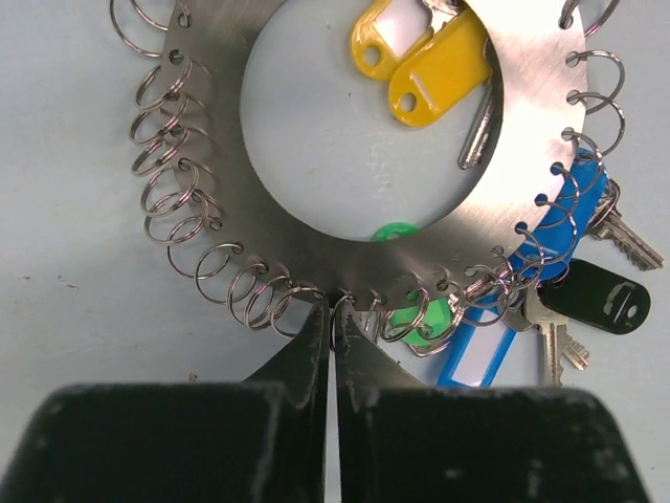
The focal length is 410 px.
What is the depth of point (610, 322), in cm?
15.6
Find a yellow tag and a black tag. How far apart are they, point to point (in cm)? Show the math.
Yellow tag: pixel (441, 73), depth ≈ 13.2 cm
Black tag: pixel (592, 296), depth ≈ 15.3 cm
Difference across the image ≈ 9.7 cm
Depth difference = 15.3 - 13.2 = 2.1 cm
Straight-line distance = √(difference across the image² + depth difference²) = √(9.7² + 2.1²) = 9.9 cm
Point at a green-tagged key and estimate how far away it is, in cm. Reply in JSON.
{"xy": [438, 313], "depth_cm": 15.4}
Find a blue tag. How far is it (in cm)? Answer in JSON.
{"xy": [555, 240], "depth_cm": 14.4}
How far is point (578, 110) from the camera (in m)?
0.13
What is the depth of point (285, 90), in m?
0.14
